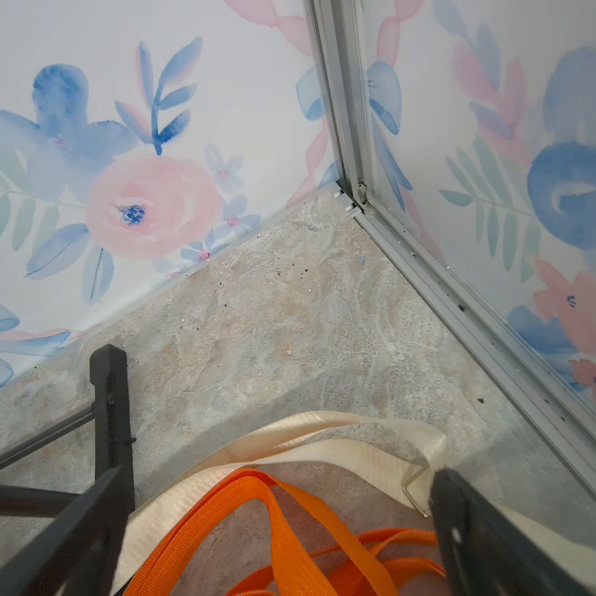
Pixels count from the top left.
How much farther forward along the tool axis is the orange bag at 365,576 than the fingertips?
4.0 centimeters
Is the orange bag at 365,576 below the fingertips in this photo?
yes
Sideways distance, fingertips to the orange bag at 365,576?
4.4 centimeters to the right
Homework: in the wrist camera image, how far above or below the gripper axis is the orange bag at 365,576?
12.5 centimeters down
